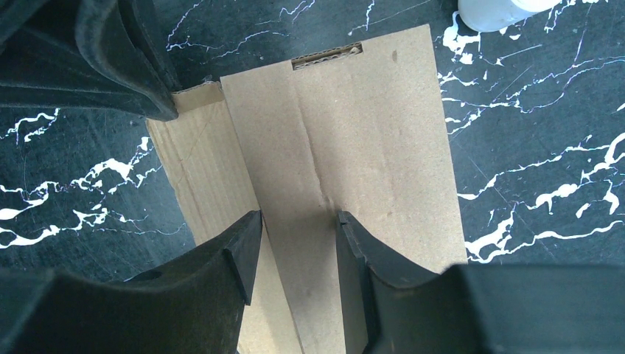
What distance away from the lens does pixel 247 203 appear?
190mm

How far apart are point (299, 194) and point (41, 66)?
0.332 feet

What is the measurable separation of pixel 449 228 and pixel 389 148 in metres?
0.05

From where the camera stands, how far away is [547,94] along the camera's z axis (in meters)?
0.19

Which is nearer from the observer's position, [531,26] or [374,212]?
[374,212]

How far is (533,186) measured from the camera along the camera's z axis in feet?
0.67

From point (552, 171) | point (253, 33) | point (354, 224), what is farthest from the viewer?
point (552, 171)

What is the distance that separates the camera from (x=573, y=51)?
18.8cm

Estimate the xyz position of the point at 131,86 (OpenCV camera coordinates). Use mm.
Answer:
(-62, -32, 108)

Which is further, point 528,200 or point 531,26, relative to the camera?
point 528,200

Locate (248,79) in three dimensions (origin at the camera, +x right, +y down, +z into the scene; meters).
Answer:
(-0.027, -0.041, 0.131)

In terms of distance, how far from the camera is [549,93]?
0.19m

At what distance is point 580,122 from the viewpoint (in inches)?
7.78

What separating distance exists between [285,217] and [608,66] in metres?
0.21

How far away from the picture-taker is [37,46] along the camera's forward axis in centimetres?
9.4

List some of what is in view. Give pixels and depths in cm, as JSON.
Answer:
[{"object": "box", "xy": [368, 147], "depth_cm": 14.1}]

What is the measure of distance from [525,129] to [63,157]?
0.28 meters

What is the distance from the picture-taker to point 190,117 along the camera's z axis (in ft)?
0.57
